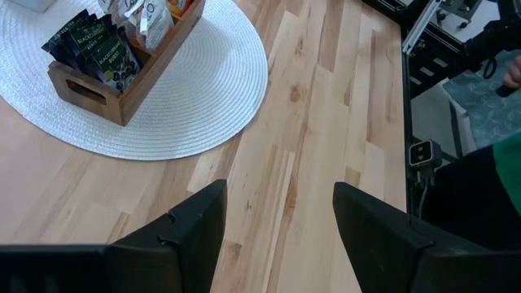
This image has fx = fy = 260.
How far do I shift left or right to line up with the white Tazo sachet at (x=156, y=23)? left 14.1 cm
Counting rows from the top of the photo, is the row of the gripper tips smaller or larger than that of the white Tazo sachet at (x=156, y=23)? larger
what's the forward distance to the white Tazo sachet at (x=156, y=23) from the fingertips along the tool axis 25.8 cm
